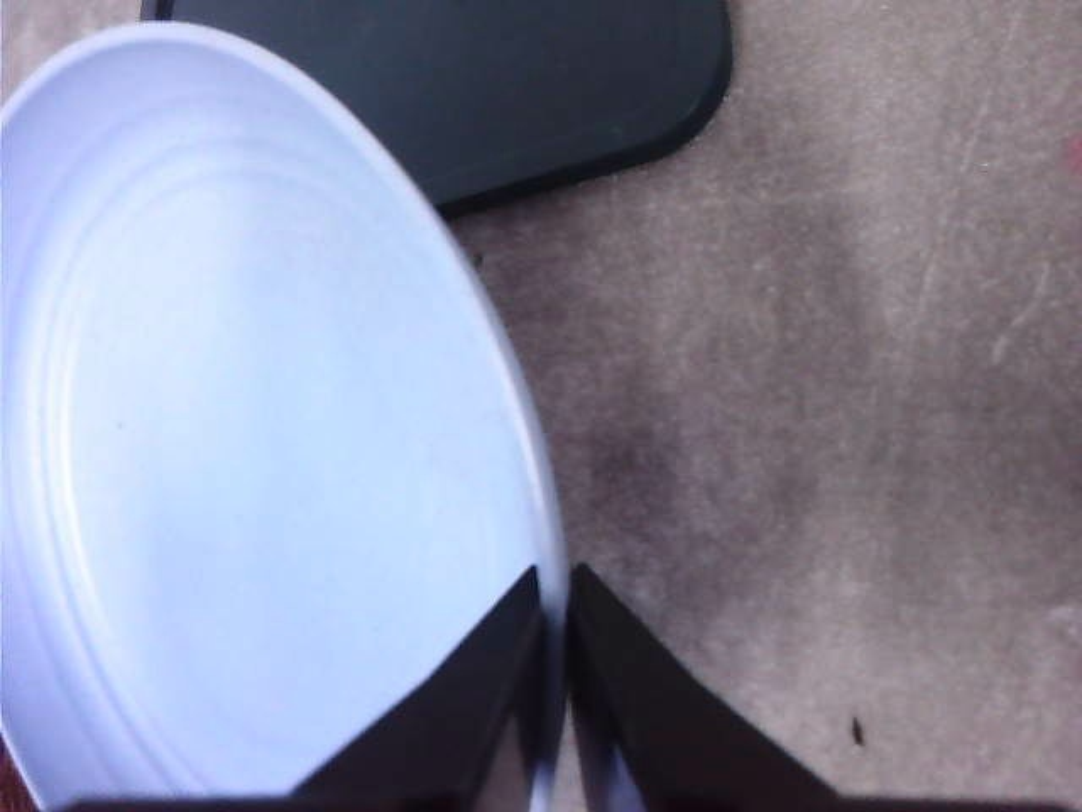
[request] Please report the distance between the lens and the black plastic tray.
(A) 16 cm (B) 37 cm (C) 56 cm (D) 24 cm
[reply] D
